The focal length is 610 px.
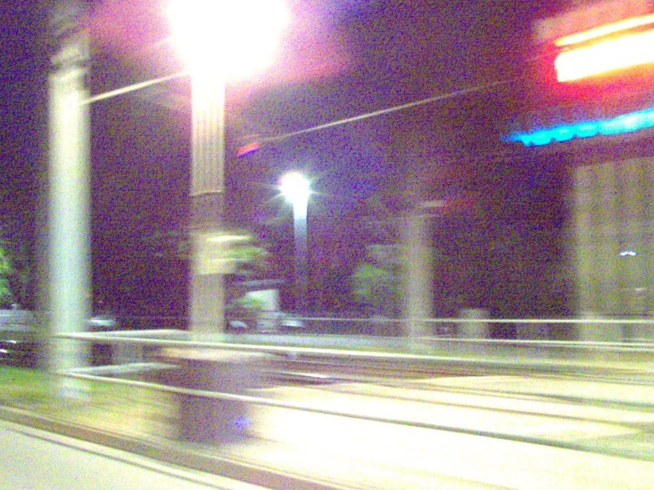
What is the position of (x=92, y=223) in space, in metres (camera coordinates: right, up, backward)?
(-14.70, 1.32, -37.00)

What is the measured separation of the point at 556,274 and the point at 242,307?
13413 mm

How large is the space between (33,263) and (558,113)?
39.1 m

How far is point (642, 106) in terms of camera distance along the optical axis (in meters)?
3.79

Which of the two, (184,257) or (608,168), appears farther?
(608,168)

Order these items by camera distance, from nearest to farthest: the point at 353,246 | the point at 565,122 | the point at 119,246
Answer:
the point at 565,122 < the point at 119,246 < the point at 353,246

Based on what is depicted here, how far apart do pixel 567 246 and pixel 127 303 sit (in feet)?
90.7

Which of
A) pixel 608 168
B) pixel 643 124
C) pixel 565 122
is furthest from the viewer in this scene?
pixel 608 168

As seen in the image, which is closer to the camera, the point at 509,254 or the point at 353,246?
the point at 509,254

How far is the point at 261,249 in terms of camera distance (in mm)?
31560

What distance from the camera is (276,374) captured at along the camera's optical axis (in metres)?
12.2

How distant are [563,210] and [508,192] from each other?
15.4 m

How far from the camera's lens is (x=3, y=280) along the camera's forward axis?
42698 millimetres

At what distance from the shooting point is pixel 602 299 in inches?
828

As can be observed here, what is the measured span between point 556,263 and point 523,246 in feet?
3.98

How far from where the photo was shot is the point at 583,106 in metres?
4.07

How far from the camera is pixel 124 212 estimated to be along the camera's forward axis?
112ft

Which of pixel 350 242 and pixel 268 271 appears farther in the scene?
pixel 350 242

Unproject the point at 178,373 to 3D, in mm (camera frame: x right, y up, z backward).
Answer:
(-3008, -2524, -11927)

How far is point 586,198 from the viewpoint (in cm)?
3518

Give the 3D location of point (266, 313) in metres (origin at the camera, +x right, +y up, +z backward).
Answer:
(-2.98, -3.24, -29.12)

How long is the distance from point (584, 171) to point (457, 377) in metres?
30.1

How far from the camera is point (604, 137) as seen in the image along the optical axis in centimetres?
414
